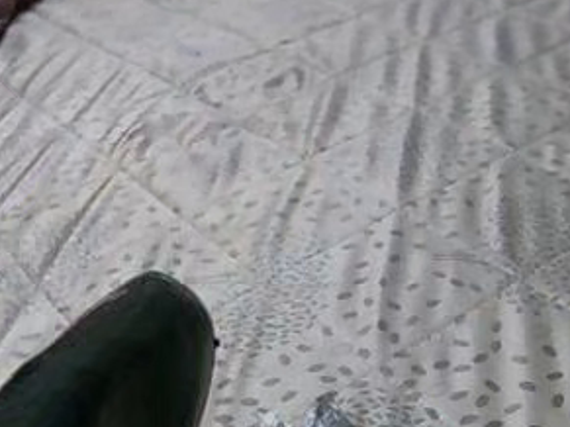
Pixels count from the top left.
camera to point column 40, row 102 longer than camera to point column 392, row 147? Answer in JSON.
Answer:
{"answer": true}
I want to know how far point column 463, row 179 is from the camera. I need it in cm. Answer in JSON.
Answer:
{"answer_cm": 50}
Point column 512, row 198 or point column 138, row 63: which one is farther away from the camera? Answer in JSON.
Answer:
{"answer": "point column 138, row 63"}
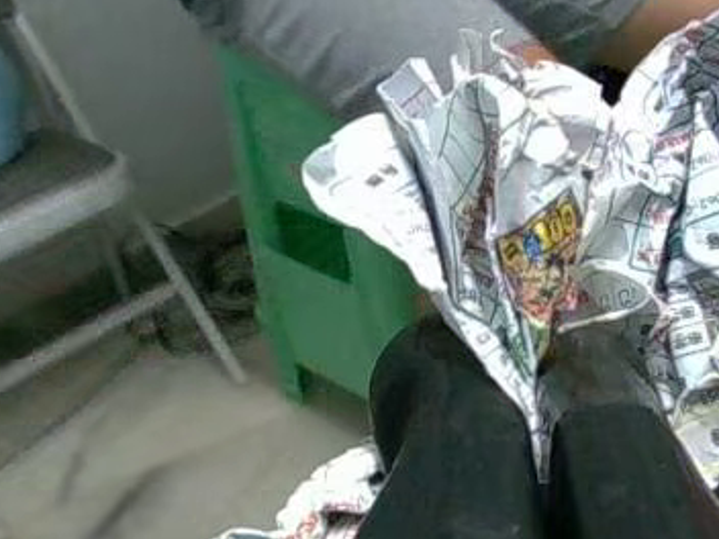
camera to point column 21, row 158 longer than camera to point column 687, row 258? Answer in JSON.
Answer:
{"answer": true}
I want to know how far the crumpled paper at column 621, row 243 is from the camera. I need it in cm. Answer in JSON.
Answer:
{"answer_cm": 10}
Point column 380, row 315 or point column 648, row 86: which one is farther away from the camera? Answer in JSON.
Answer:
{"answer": "point column 380, row 315"}
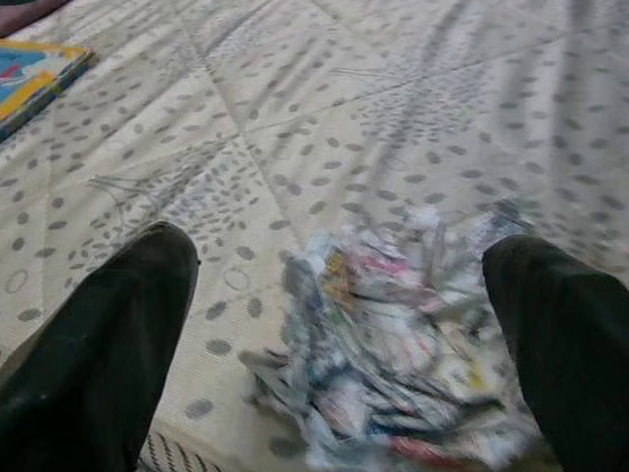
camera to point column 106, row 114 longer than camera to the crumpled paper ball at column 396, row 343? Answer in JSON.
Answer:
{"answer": true}
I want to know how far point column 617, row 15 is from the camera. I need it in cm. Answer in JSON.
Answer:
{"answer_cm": 28}
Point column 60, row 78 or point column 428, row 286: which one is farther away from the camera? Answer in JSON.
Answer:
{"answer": "point column 60, row 78"}
